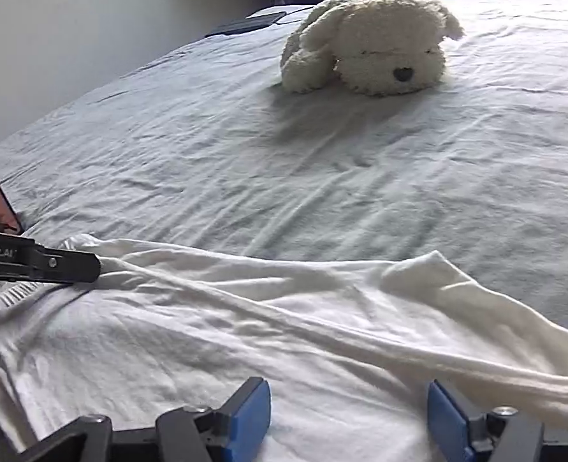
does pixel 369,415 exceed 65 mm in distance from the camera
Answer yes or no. yes
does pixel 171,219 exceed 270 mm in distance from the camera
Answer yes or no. yes
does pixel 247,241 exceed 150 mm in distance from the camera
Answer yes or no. yes
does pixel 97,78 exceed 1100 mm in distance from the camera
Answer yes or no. yes
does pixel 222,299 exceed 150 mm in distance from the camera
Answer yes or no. yes
